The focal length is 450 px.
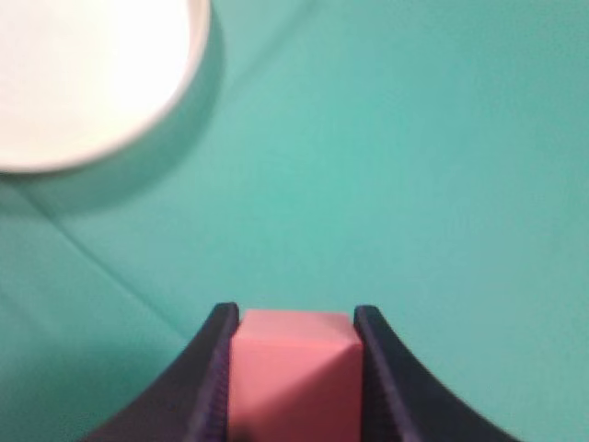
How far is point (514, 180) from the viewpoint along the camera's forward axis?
0.272 m

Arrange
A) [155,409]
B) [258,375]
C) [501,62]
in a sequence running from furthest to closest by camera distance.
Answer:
[501,62], [258,375], [155,409]

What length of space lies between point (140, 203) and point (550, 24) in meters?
0.291

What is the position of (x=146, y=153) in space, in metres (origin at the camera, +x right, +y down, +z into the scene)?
(-0.089, -0.030, 0.269)

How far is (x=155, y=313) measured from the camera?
0.791 ft

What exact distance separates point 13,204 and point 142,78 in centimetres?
10.2

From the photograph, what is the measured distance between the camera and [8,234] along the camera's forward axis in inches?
9.84

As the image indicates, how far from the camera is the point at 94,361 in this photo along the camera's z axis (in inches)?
9.13

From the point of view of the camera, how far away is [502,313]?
0.247 metres

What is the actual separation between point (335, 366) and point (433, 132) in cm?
21.0

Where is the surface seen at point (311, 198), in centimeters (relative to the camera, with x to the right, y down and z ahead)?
(0.9, -0.3, 26.4)

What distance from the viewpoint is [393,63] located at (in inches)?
11.58

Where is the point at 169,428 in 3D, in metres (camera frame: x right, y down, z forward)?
(-0.018, 0.032, 0.066)

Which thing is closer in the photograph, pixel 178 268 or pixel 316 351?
pixel 316 351

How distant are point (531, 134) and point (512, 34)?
0.073 m

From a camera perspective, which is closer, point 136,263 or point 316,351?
point 316,351

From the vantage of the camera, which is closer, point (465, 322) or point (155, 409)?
point (155, 409)

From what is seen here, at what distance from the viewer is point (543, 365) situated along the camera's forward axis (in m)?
0.240

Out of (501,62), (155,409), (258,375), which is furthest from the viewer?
(501,62)

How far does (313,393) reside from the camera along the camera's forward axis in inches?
4.04

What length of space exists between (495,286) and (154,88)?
0.745 feet

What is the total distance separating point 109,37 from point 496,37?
249 mm

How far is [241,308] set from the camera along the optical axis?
0.799 ft
